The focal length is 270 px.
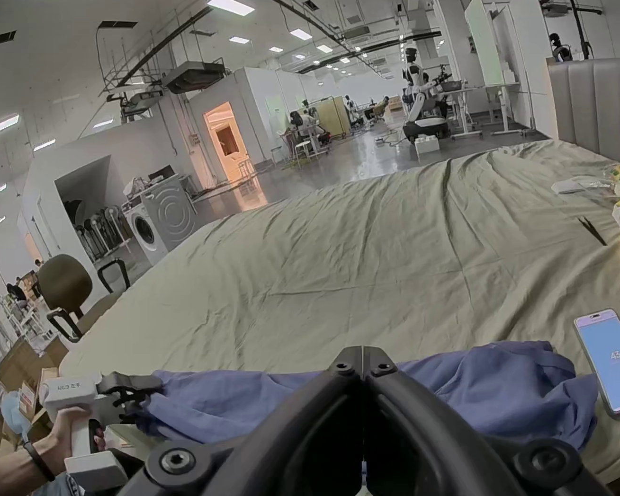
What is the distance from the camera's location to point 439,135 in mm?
3518

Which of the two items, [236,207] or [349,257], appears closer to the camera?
[349,257]

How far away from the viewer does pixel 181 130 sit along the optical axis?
7088 millimetres

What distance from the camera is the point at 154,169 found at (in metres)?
7.065

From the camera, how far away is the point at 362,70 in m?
6.493

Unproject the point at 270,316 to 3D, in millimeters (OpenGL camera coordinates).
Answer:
(-81, -137, -529)

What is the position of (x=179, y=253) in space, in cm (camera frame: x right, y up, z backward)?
(-63.7, -3.3, -122.6)

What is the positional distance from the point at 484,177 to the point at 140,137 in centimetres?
875.1

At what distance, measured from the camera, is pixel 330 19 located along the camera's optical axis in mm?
6267

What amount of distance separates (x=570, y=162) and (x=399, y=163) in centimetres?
282.2

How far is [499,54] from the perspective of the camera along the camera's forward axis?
2.321 meters

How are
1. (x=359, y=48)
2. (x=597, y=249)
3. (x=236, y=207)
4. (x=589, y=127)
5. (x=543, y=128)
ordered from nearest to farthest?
(x=597, y=249) → (x=589, y=127) → (x=543, y=128) → (x=236, y=207) → (x=359, y=48)

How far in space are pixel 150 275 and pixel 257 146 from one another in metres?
6.909

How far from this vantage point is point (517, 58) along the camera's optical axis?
2.088 m

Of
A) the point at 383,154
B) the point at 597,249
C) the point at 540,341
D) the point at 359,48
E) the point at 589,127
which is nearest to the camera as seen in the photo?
the point at 540,341

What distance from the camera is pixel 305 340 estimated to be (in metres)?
0.435

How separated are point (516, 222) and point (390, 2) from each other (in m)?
8.770

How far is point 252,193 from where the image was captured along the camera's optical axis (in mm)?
5040

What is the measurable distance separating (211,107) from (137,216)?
19.814 feet

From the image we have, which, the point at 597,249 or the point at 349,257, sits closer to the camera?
the point at 597,249

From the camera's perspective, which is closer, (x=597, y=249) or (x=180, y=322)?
(x=597, y=249)

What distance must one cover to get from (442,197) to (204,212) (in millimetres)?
5294

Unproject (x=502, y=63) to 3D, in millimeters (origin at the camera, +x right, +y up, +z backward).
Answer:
(2440, 2500, -2349)
